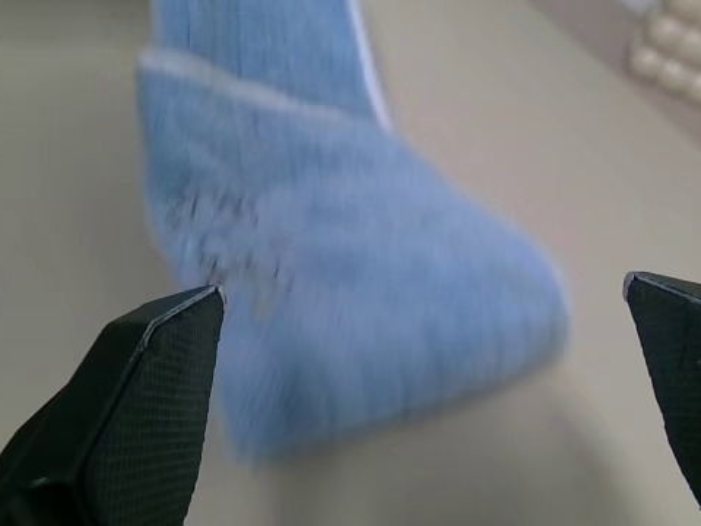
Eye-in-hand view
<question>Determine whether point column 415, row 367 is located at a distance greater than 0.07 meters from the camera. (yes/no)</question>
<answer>yes</answer>
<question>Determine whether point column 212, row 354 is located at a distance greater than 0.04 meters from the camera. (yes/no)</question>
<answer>yes</answer>
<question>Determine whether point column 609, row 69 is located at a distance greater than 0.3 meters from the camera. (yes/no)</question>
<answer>yes</answer>
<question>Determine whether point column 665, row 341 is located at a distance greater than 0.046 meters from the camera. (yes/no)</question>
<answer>yes</answer>
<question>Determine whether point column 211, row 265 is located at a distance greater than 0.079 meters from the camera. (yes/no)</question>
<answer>yes</answer>
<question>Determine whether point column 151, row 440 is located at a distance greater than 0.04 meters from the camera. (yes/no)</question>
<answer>yes</answer>
